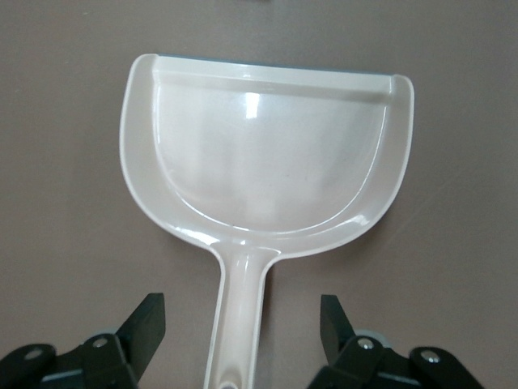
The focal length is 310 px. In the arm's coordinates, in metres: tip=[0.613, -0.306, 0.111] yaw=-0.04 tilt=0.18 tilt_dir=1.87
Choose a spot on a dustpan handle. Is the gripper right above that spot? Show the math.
Dustpan handle: at (241, 312)
Where the gripper would land: (252, 293)
Gap right in the image ~ -0.008 m
Gap up in the image ~ -0.011 m
Image right, in the arm's axes = (cos(yaw), sin(yaw)) = (cos(-0.04), sin(-0.04)) = (0.999, -0.040)
Image up, in the arm's axes = (-sin(yaw), cos(yaw)) = (0.040, 0.999)
Move = gap right * image right + gap up * image up = -0.008 * (0.999, -0.040) + (-0.011) * (0.040, 0.999) = (-0.008, -0.011) m
Goal = tip + move = (0.613, -0.306) + (-0.008, -0.011) = (0.605, -0.317) m
Distance to move = sqrt((-0.008)**2 + (-0.011)**2) = 0.014 m
Lined up (within 0.02 m)? 0.014 < 0.02, so yes
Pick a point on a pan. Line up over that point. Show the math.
Pan: at (268, 154)
Where the gripper would land: (252, 293)
Gap right in the image ~ 0.012 m
Gap up in the image ~ 0.110 m
Image right, in the arm's axes = (cos(yaw), sin(yaw)) = (cos(-0.04), sin(-0.04)) = (0.999, -0.040)
Image up, in the arm's axes = (-sin(yaw), cos(yaw)) = (0.040, 0.999)
Move = gap right * image right + gap up * image up = 0.012 * (0.999, -0.040) + 0.110 * (0.040, 0.999) = (0.016, 0.109) m
Goal = tip + move = (0.613, -0.306) + (0.016, 0.109) = (0.629, -0.197) m
Distance to move = sqrt(0.016**2 + 0.109**2) = 0.110 m
Lined up to begin with (within 0.02 m)? 0.110 >= 0.02, so no
